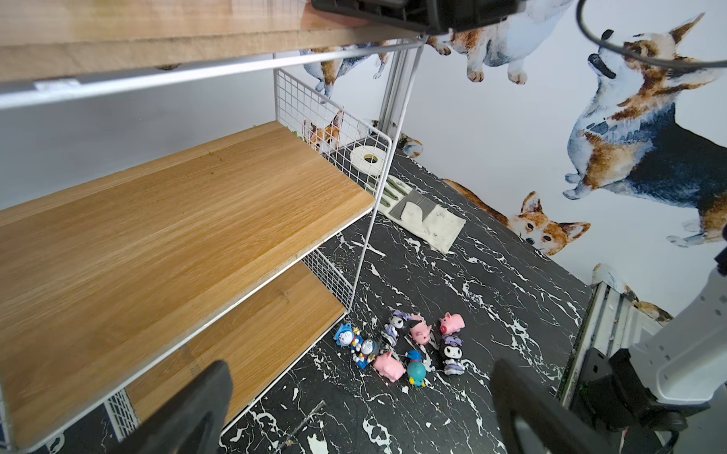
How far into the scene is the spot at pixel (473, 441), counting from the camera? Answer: 15.8 inches
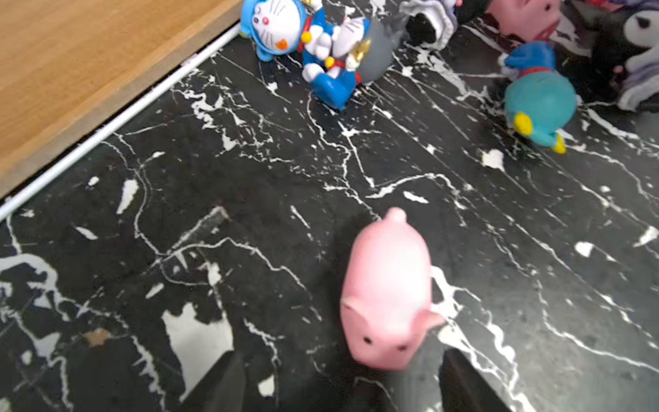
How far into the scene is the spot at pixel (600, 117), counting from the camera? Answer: 6.2 inches
